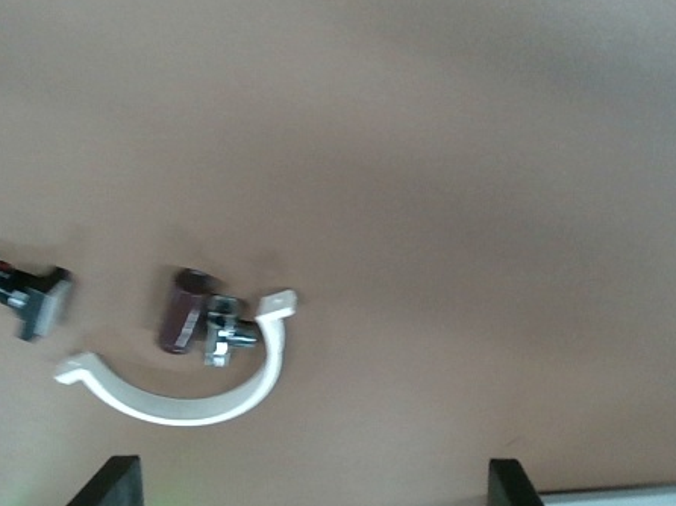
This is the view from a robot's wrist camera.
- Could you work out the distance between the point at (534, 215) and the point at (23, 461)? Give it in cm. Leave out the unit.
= 49.7
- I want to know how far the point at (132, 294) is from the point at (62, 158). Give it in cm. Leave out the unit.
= 11.3
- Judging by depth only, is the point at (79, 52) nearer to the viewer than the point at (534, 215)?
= Yes.
